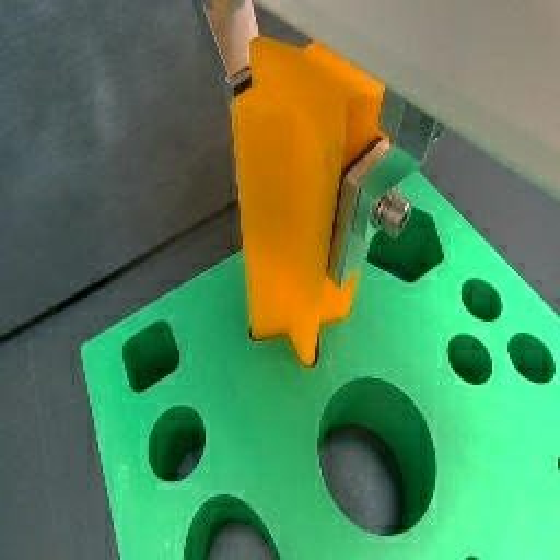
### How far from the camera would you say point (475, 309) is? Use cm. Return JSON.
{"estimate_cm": 20.4}

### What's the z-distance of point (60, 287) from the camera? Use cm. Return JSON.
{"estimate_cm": 24.3}

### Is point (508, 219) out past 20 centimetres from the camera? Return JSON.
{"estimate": true}

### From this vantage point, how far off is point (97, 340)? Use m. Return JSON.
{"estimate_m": 0.183}

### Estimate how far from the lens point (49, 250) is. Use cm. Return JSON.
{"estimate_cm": 23.8}

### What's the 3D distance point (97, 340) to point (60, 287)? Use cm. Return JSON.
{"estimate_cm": 8.7}

